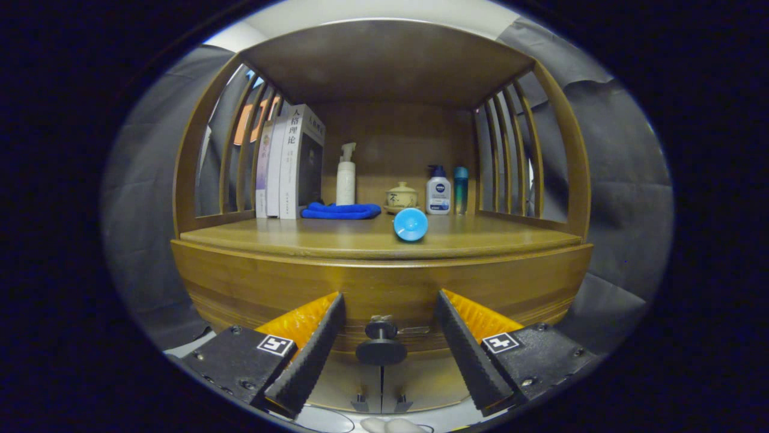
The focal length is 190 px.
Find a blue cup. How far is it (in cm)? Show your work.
Pixel: (410, 224)
Edges: (393, 224), (428, 224)
Span in the image = 428 - 393 = 35 px
True span ~ 3.1 cm
Distance from the camera = focal length * true span / span in the image = 190 * 3.1 / 35 = 16.8 cm
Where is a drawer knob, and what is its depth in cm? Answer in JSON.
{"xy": [381, 344], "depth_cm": 10.1}
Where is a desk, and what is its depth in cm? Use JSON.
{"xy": [336, 240], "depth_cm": 17.1}
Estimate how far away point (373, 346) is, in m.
0.101
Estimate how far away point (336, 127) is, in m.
0.469
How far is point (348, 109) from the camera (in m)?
0.464
